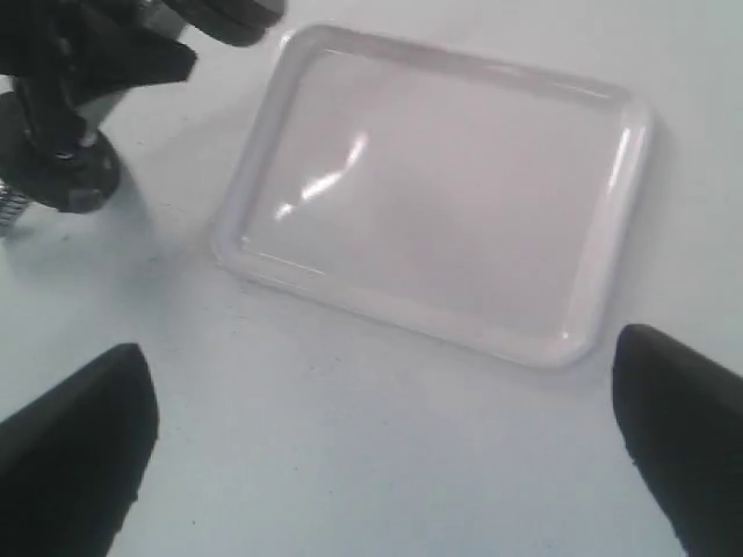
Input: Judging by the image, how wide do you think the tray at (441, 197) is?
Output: roughly 0.264 m
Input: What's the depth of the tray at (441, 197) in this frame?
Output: roughly 0.389 m
